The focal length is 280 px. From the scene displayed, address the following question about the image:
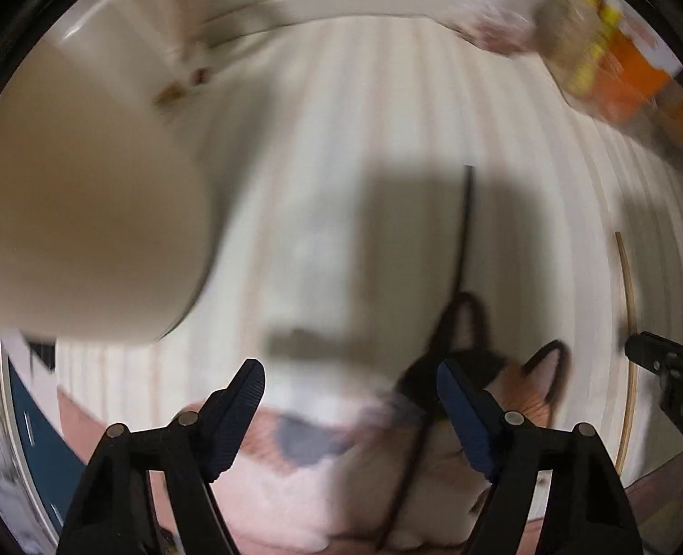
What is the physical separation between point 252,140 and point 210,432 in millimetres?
194

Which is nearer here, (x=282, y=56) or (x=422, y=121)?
(x=422, y=121)

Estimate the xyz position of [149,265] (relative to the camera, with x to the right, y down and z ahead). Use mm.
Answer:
(-103, -8, 121)

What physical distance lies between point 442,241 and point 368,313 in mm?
58

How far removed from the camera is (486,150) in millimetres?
156

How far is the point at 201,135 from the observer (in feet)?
0.643

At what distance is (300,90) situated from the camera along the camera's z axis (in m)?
0.191

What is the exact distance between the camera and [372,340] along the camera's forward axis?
14.2 centimetres

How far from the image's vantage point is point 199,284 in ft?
0.537

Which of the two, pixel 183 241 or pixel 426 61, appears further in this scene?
pixel 426 61

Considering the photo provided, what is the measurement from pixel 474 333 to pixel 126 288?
0.187 metres

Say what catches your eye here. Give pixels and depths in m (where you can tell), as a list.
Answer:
- cat-shaped mat [528,387]: 0.122 m
- beige utensil holder [90,206]
- wooden chopstick [629,297]
- black chopstick [460,270]: 0.143 m

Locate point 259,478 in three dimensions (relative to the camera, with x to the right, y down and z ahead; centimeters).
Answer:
(-5.3, 12.4, 13.2)

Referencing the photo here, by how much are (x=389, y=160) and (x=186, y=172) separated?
131 mm

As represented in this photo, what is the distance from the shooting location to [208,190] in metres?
0.176

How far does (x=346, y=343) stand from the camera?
0.470ft

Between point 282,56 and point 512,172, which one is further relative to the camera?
point 282,56

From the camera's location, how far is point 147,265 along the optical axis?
0.394 ft
